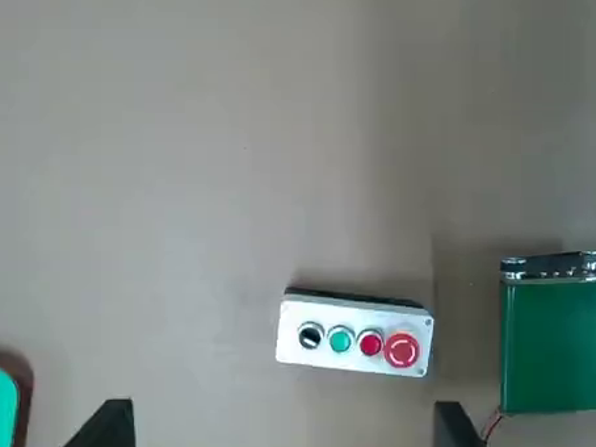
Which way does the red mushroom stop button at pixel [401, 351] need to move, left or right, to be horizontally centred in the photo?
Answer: left
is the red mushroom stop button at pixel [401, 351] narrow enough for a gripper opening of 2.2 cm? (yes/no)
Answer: no
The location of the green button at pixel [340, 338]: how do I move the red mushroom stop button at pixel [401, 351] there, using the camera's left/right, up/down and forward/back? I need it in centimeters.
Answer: left: 6.4 cm, up: 1.3 cm and forward: 0.7 cm
